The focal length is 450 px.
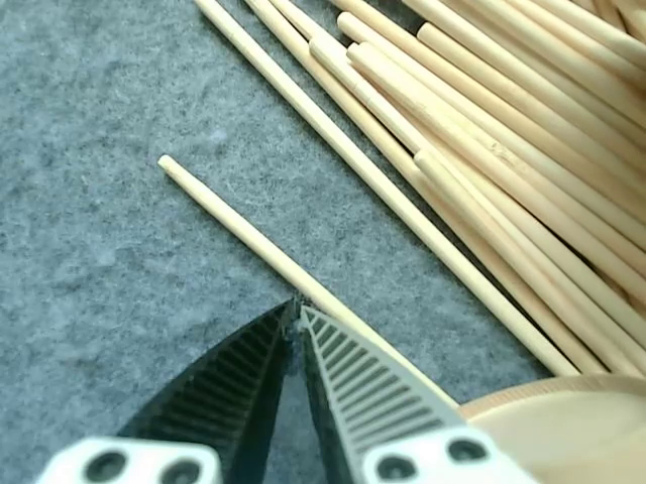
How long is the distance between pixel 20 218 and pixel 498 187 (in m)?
0.15

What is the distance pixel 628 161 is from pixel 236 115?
116 millimetres

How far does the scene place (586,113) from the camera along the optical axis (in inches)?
5.22

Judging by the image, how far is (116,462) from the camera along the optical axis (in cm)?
7.1

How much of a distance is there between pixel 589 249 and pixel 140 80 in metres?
0.14

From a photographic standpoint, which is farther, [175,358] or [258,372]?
[175,358]

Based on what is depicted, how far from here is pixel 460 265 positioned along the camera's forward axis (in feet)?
0.43

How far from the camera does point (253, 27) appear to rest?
14.6 cm

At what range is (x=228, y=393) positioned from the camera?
3.67 inches

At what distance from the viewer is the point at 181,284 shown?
13.9cm

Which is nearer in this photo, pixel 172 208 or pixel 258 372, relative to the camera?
pixel 258 372

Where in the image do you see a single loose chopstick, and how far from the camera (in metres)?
[243,237], 0.136 metres

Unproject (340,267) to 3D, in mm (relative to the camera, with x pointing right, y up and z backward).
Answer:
(5, -8, -136)

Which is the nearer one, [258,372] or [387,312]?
[258,372]

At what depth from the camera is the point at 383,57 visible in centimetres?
13.7

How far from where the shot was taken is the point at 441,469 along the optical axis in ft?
0.23

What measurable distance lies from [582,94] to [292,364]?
0.379ft

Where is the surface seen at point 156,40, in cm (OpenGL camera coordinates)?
(-5.3, 6.4, -14.7)
